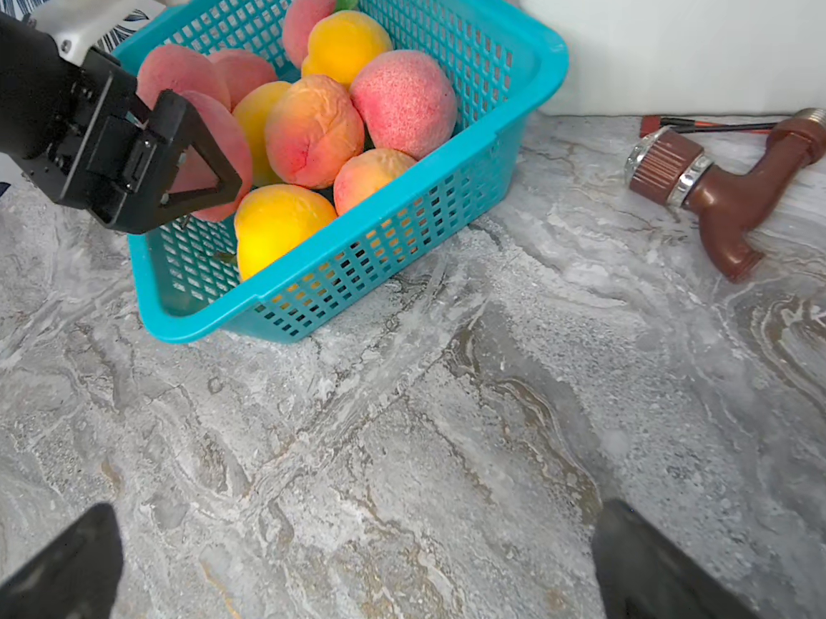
how far do I still have to push forward to be even with the brown tap fitting at (671, 171)
(A) 5.0 cm (B) 20.2 cm (C) 40.3 cm (D) 10.1 cm
=> B
Give the straight-line distance between the basket at (500, 56) and the tool tip.
(A) 26.6 cm (B) 14.4 cm
=> A
How far apart are the fingertips and the green leaf at (347, 2)?
(A) 19.7 cm (B) 41.0 cm
=> B
